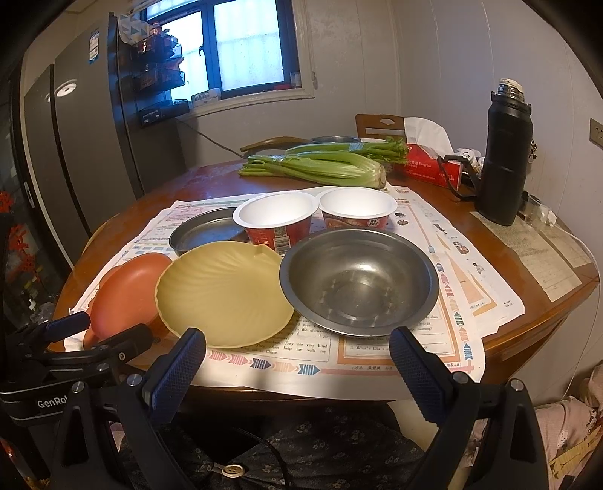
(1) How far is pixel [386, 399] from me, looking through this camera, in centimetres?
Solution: 14.5 centimetres
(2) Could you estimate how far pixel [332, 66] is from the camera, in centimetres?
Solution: 105.3 centimetres
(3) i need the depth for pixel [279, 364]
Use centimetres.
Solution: 17.8 centimetres
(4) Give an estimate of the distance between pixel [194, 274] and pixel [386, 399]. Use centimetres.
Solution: 23.3 centimetres
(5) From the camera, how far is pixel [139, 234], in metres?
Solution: 0.398 metres
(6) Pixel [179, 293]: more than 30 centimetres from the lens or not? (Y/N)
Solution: N
